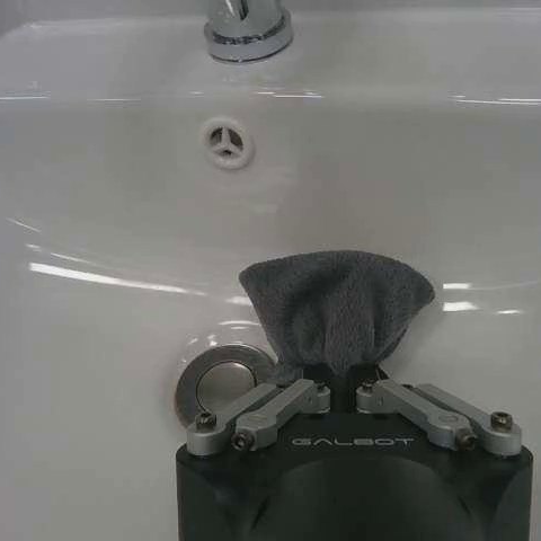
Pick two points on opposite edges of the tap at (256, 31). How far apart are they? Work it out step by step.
Actual size ≈ 4.7 cm
Edge pixels: (204, 31), (292, 31)
Apparent size = 292 − 204 = 88 px
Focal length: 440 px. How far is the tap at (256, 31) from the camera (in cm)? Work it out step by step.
Depth = focal length × actual size ÷ apparent size = 440 × 4.7 ÷ 88 = 23.5 cm
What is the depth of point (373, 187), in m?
0.230
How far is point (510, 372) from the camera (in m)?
0.241
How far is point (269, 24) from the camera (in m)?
0.228
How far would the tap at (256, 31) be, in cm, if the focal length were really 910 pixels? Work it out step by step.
Depth = focal length × actual size ÷ apparent size = 910 × 4.7 ÷ 88 = 48.6 cm
